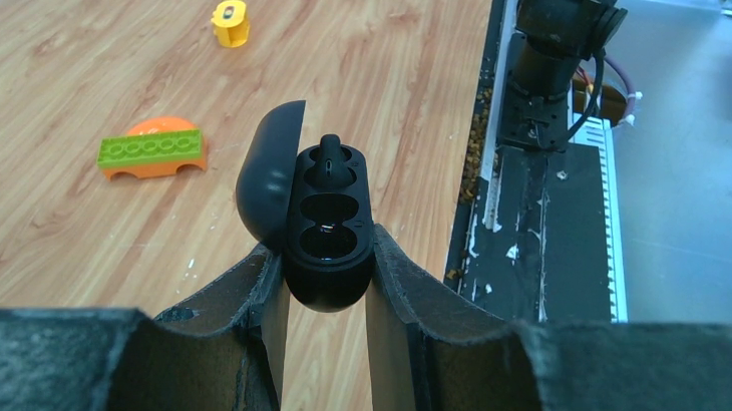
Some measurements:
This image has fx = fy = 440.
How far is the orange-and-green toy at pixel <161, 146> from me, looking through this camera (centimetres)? ~41.8cm.
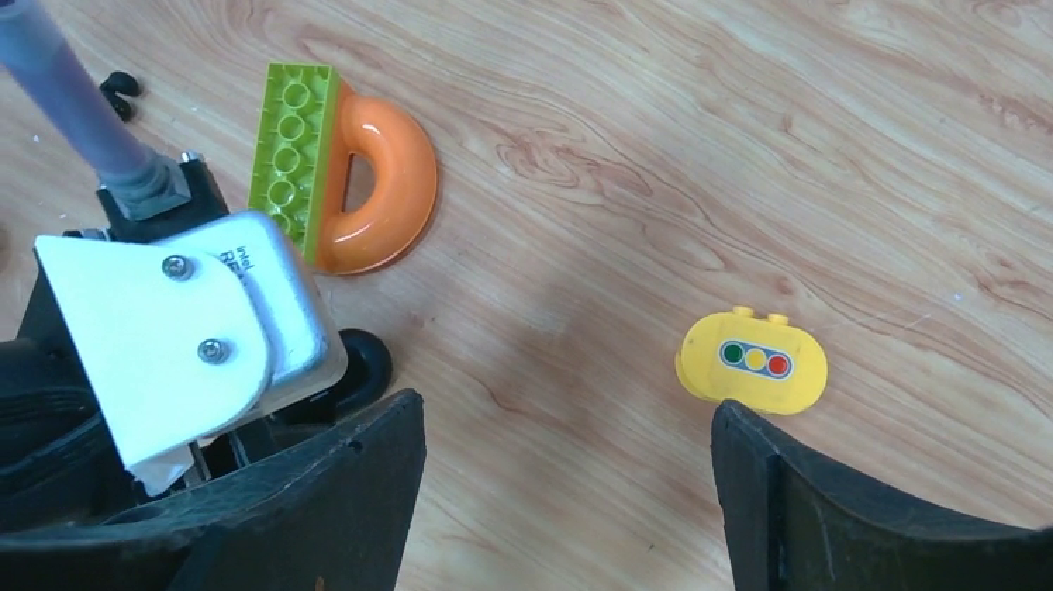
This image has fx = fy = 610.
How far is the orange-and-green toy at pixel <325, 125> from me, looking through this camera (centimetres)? ~28.5cm.
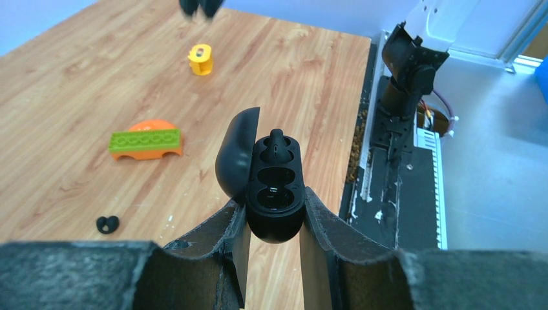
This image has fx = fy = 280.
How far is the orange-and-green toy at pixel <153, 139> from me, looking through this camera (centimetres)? ~40.6cm.
